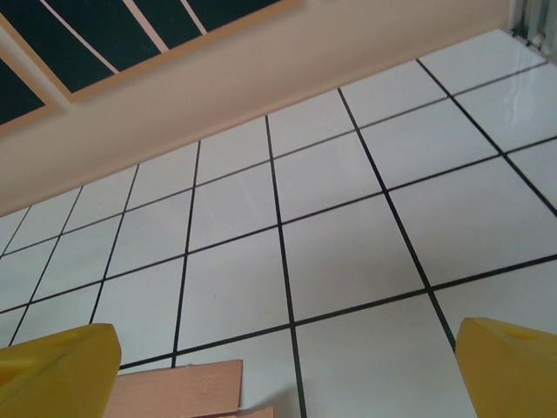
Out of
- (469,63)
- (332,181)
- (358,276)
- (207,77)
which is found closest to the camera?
(358,276)

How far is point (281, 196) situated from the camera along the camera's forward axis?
34.9 cm

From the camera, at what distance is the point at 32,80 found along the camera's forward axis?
439mm

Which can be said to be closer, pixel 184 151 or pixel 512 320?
pixel 512 320

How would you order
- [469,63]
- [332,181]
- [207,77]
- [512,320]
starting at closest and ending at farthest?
[512,320] < [332,181] < [469,63] < [207,77]

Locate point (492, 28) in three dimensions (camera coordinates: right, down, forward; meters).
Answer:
(0.263, -0.227, 0.419)

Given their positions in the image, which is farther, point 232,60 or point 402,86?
point 232,60

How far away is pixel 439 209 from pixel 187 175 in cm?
29.4

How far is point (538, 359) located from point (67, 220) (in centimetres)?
52.6

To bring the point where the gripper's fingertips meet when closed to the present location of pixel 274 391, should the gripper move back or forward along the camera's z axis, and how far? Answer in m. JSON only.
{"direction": "forward", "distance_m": 0.136}

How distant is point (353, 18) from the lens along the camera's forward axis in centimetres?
41.2

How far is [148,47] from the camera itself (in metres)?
0.421

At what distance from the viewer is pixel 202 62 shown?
437 millimetres

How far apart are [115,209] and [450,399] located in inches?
16.23

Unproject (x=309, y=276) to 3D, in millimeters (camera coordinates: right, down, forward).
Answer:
(25, 51, 277)

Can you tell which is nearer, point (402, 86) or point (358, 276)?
point (358, 276)

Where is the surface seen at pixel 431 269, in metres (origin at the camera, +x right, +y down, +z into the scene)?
(0.110, 0.041, 0.245)

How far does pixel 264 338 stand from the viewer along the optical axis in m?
0.256

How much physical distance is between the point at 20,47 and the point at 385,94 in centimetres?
44.0

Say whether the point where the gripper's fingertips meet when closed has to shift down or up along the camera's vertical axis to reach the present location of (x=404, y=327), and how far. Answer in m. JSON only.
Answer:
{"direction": "down", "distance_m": 0.041}

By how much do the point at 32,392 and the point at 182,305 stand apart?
0.811 ft

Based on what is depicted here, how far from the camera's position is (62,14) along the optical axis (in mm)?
390

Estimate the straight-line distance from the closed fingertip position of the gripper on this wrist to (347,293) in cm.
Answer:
17.2

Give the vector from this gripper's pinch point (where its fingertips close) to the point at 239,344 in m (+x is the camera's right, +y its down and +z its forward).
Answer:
(-0.031, 0.065, 0.167)

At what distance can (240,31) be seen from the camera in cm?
41.6

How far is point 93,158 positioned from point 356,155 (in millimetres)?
402

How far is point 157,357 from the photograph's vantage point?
0.911 ft
